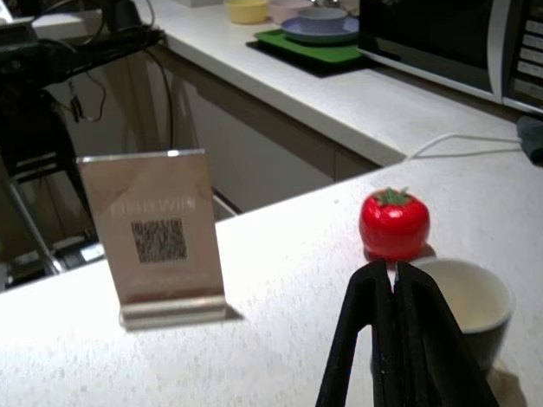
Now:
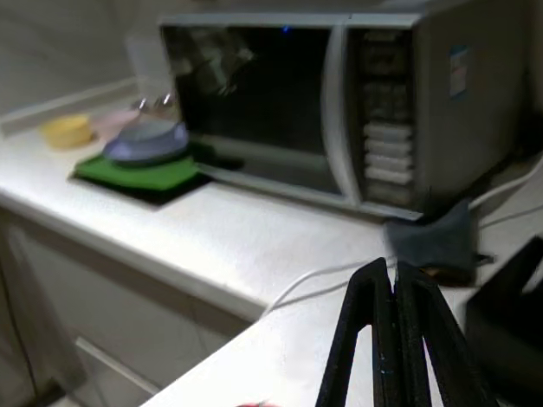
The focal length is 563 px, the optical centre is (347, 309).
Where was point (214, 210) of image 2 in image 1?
[371, 87]
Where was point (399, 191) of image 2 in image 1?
[540, 90]
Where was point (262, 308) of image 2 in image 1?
[403, 157]
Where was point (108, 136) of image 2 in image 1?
[285, 17]
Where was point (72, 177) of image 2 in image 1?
[249, 44]
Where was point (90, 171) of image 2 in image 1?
[268, 39]
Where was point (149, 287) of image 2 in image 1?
[300, 142]
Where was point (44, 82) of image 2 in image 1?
out of view
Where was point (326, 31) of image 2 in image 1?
out of view
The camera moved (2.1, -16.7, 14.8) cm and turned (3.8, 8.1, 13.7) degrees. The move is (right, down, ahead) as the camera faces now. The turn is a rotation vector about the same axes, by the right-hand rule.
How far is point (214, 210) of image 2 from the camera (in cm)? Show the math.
Match in image 1: (371, 87)
Lens distortion: small
Without the rotation = (371, 87) rotated by (-3.8, -8.1, -13.7) degrees = (244, 137)
Disparity in y = 137 - 210 = -73 px
Pixels from centre = 137 - 309 = -172 px
Depth = (focal length · move down - pixels from centre · move ahead) / disparity = (563 · (-16.7) - (-172) · 14.8) / (-73) = (-9402.1 - (-2545.6)) / (-73) = -6856.5 / (-73) = 93.9 cm
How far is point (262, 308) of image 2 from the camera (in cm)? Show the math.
Match in image 1: (403, 157)
Lens distortion: small
Without the rotation = (403, 157) rotated by (-3.8, -8.1, -13.7) degrees = (291, 197)
Disparity in y = 197 - 308 = -111 px
Pixels from centre = 197 - 309 = -112 px
Depth = (focal length · move down - pixels from centre · move ahead) / disparity = (563 · (-16.7) - (-112) · 14.8) / (-111) = (-9402.1 - (-1657.6)) / (-111) = -7744.5 / (-111) = 69.8 cm
